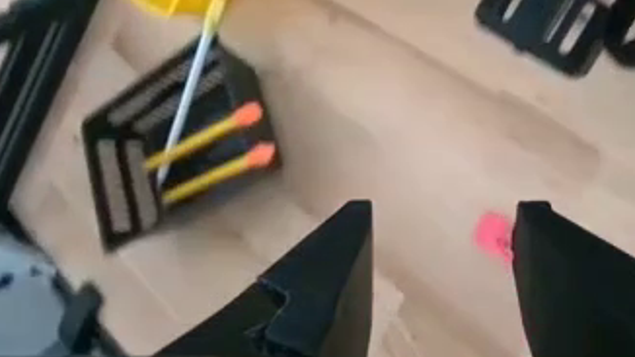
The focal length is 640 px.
Relative to the jaws, the side-to-side position of the pink eraser is 5.1 cm right.
Counting only the direction the gripper points, the pink eraser is ahead of the jaw tips by 23.2 cm.
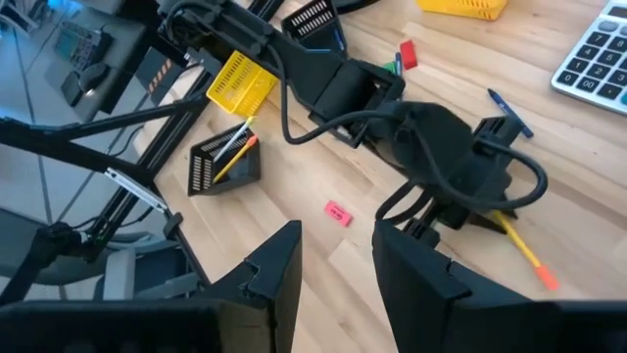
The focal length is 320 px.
Relative to the jaws, the side-to-side position of the blue pen at 527,132 is 26.0 cm right.
Counting only the direction the gripper points, the blue pen at 527,132 is ahead of the jaw tips by 29.5 cm.
